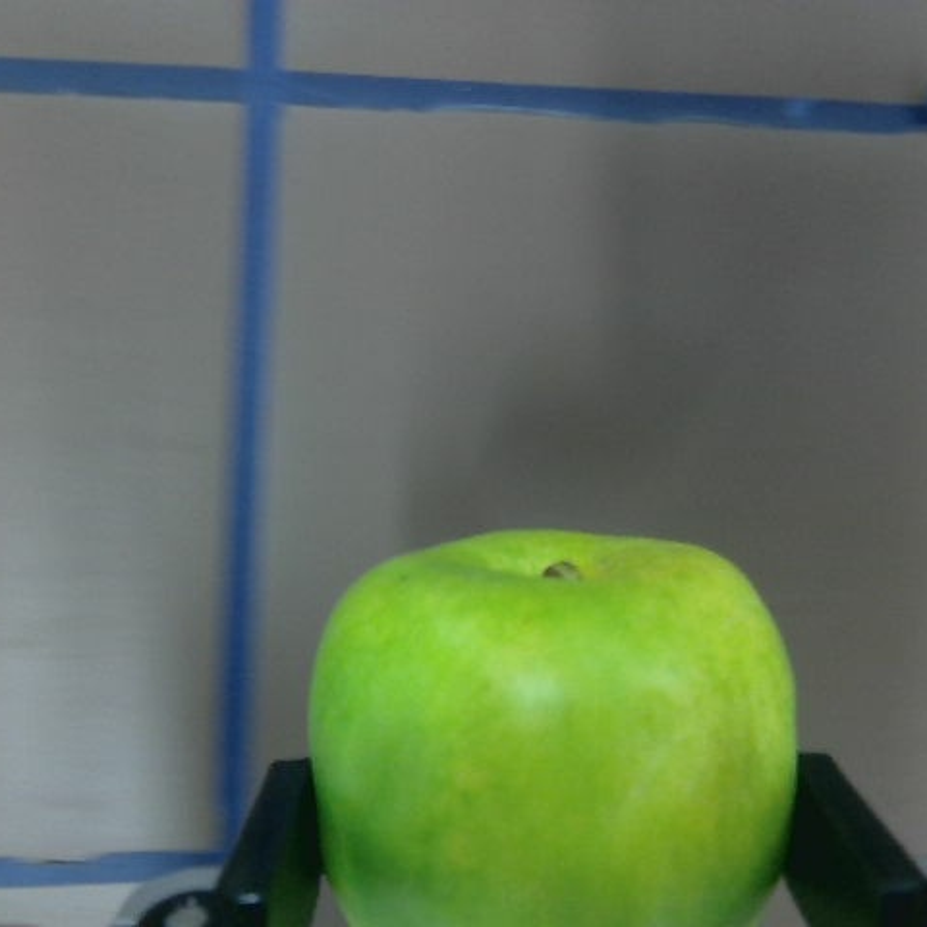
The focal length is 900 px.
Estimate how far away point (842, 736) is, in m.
0.304
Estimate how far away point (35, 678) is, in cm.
27.2
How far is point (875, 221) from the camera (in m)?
0.290
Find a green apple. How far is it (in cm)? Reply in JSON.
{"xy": [555, 738], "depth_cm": 13.1}
